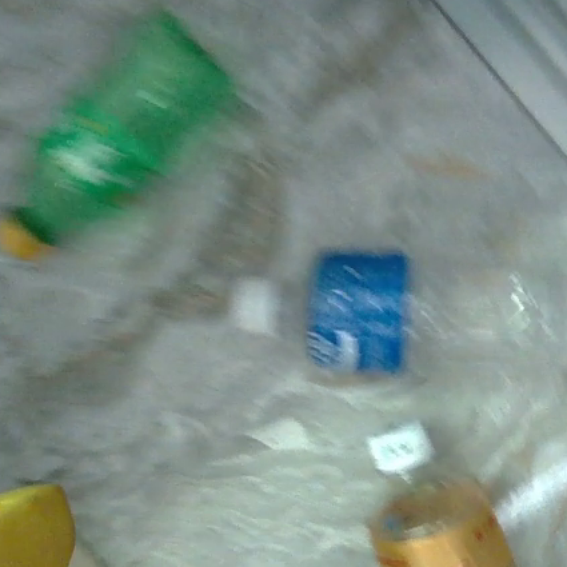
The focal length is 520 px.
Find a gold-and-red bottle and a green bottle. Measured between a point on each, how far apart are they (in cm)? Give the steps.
Gold-and-red bottle: at (442, 564), depth ≈ 23.8 cm
Green bottle: at (115, 132), depth ≈ 27.2 cm
Difference across the image ≈ 26.7 cm
Depth difference = 27.2 - 23.8 = 3.4 cm
Distance = √(difference across the image² + depth difference²) = √(26.7² + 3.4²) = 26.9 cm
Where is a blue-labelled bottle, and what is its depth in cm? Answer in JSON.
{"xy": [355, 311], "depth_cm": 24.5}
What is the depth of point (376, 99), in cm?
30.7
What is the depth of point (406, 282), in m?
0.25
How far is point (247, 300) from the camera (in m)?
0.32
